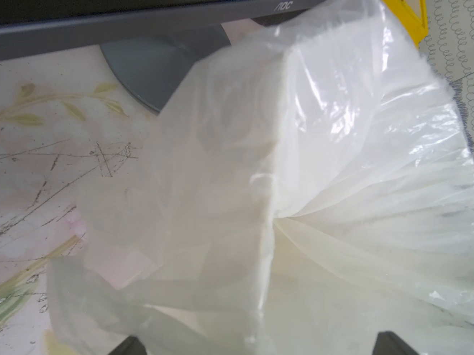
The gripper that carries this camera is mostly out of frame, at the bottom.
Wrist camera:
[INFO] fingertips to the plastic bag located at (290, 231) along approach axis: 18.3 centimetres.
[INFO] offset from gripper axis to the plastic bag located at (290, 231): Right: 3.5 centimetres, down: 6.2 centimetres.
